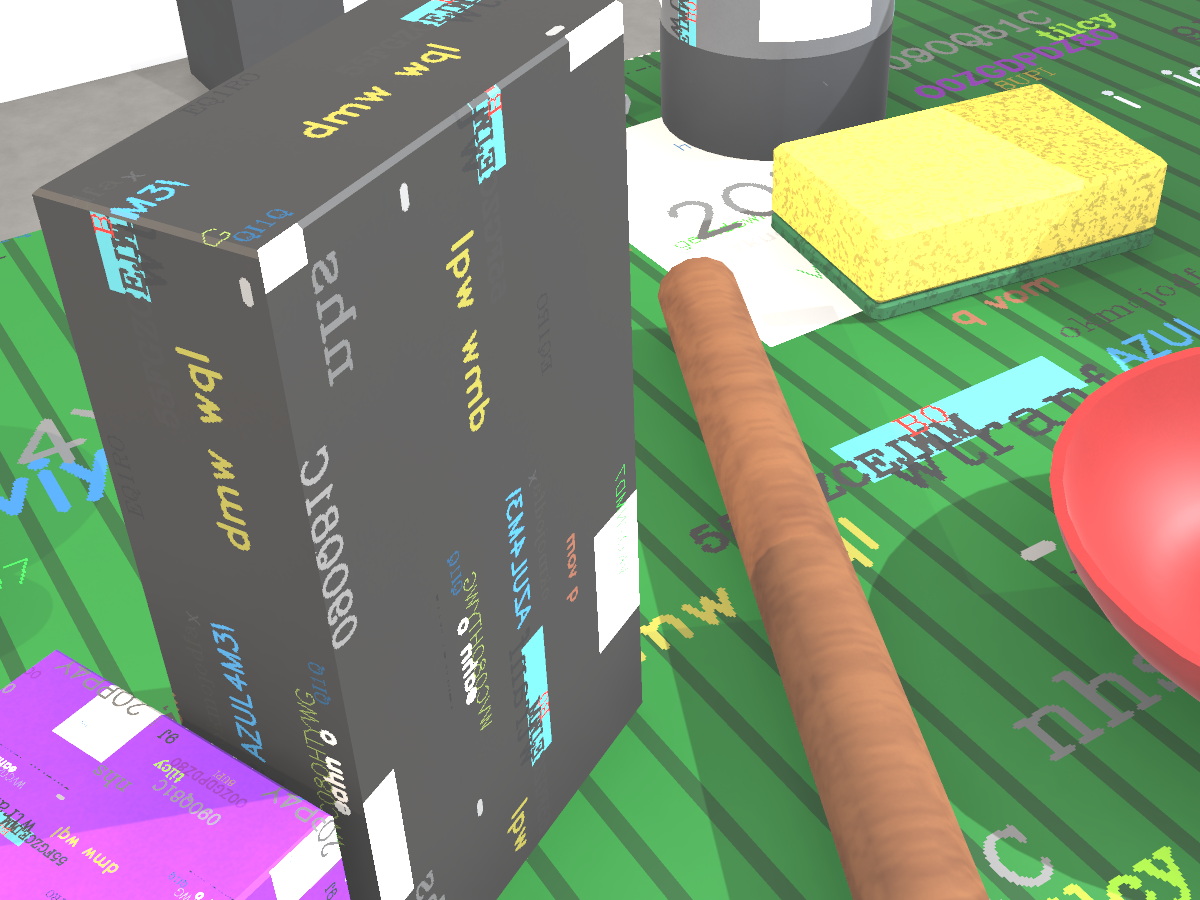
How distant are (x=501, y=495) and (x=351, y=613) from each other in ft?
0.14

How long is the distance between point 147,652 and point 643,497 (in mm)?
135

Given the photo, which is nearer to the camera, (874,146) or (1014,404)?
(1014,404)

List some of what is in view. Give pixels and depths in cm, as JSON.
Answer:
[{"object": "sponge", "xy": [963, 198], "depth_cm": 49.1}]

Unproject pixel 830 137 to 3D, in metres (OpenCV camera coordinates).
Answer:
(0.077, -0.105, 0.528)

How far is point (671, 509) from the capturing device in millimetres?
423

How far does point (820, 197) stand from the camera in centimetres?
50.4

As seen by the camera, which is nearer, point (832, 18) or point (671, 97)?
point (832, 18)

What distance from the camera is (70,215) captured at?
0.21 m

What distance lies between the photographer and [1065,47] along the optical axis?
2.159ft

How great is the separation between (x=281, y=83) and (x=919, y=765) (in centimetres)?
18.2

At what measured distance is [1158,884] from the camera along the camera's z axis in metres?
0.32

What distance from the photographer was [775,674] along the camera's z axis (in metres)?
0.37

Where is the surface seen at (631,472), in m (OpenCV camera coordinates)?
(0.006, 0.005, 0.323)

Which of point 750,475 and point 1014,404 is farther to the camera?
point 1014,404

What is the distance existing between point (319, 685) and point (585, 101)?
4.15 inches

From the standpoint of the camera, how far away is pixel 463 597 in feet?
0.90

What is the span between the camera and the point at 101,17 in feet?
9.54
